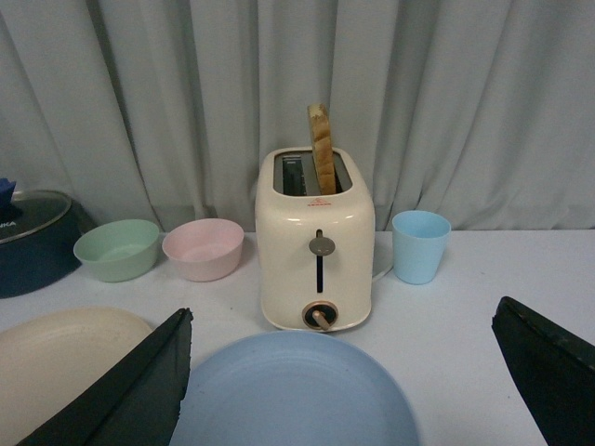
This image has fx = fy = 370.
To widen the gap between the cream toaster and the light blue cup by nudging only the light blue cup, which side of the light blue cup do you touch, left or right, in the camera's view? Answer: Left.
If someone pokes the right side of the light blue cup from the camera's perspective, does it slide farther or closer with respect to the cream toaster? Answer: Closer.
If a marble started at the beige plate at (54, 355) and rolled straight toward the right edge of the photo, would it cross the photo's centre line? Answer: Yes.
